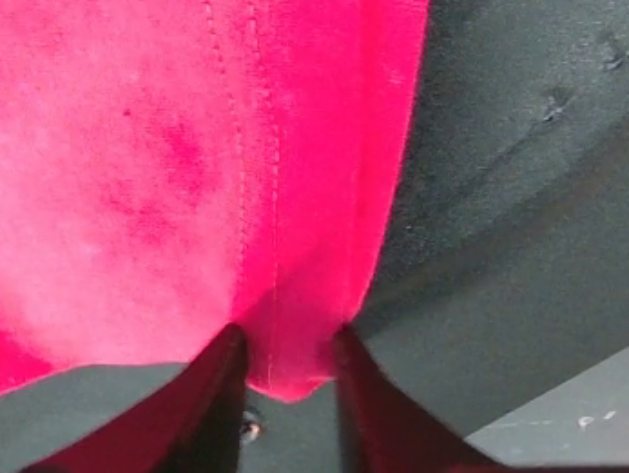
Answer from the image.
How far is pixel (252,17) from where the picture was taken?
Pixel (252,17) is at a depth of 99 millimeters.
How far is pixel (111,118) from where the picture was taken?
Pixel (111,118) is at a depth of 113 millimeters.
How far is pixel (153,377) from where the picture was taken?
Pixel (153,377) is at a depth of 161 millimeters.
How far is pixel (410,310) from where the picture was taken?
Pixel (410,310) is at a depth of 148 millimeters.
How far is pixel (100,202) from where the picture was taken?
Pixel (100,202) is at a depth of 124 millimeters.
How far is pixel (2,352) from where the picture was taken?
Pixel (2,352) is at a depth of 143 millimeters.
